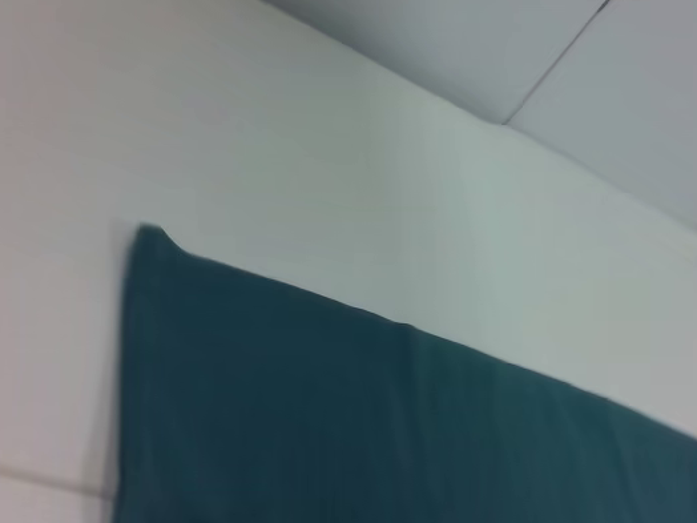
does the camera sit more than 360 millimetres from the spot at column 555, row 193 Yes
How far away from the viewer does the spot at column 628, row 477 sit? A rough figure will do. Spell it out. Five hundred fifty-one millimetres
What is the distance between the camera and the spot at column 362, row 266? A rough figure will do. Spell it out. Five hundred forty-six millimetres
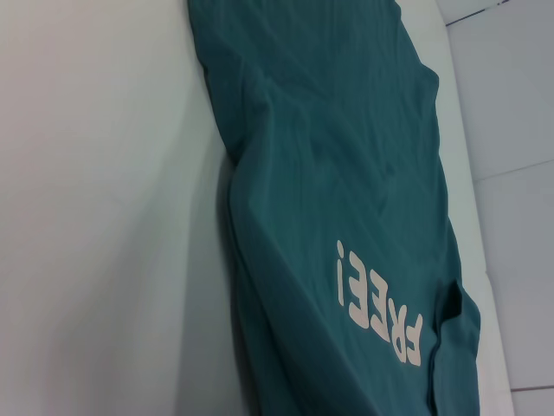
does the camera sit more than 400 millimetres from the spot at column 450, row 250 Yes
How far away from the viewer does the spot at column 531, row 247 sit? A rough figure will do. Spell it out. Eight hundred ninety-four millimetres
What is the distance between the camera and the spot at column 392, row 289? A rough figure will do. Spell it out. Four hundred fifty-one millimetres
